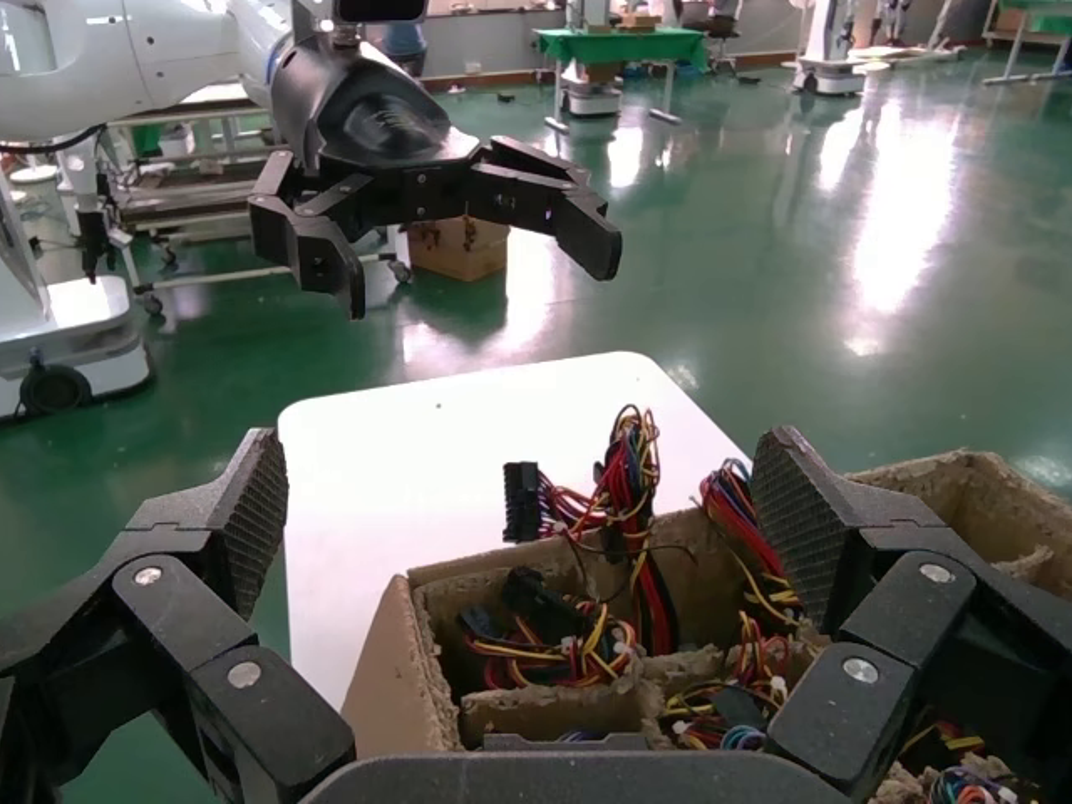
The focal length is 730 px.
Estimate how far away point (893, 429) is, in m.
2.085
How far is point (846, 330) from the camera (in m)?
2.578
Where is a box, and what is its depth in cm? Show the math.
Position in the image: (459, 243)
Edges: (409, 248), (506, 248)
Size in pixels = 506 - 409 = 97 px
Physical size ≈ 43.3 cm
Distance from the camera = focal length · physical size / size in pixels = 730 · 43.3 / 97 = 325.9 cm
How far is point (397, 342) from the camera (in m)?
2.697
